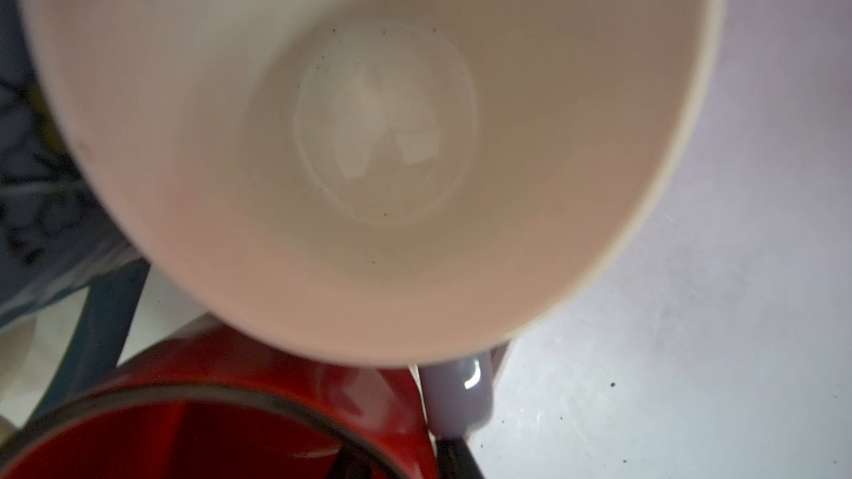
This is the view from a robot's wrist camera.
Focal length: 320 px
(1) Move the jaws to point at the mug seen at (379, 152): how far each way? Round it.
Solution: Left: 1 cm; up: 6 cm.
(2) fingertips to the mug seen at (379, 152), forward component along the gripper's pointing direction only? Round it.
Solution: 6 cm.
